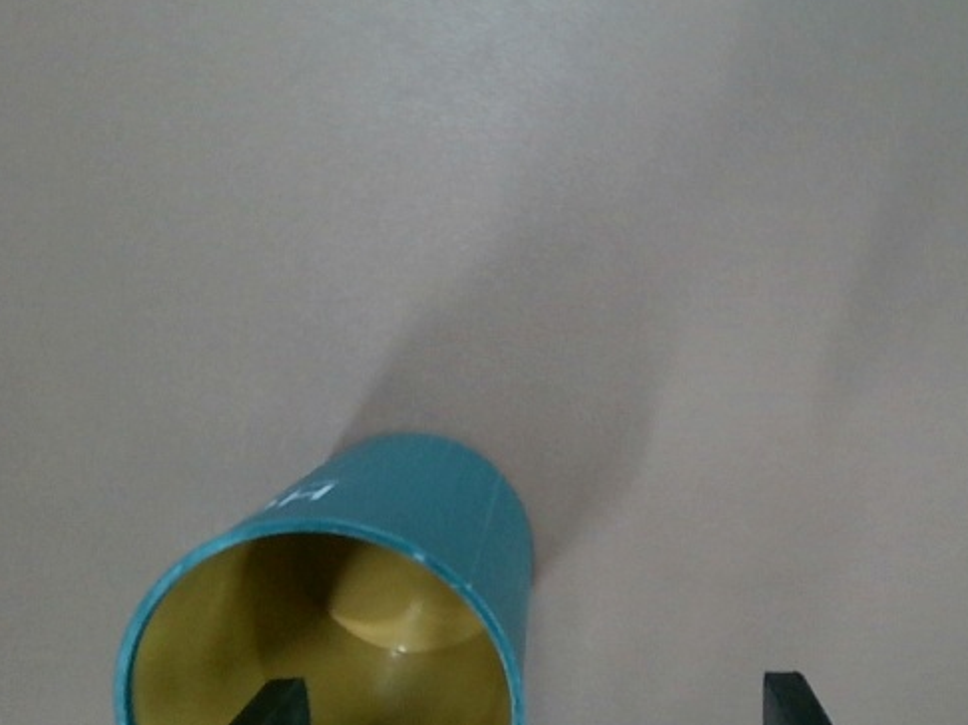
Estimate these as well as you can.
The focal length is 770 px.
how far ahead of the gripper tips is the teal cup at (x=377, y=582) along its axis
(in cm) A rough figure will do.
8 cm
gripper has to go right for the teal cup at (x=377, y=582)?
no
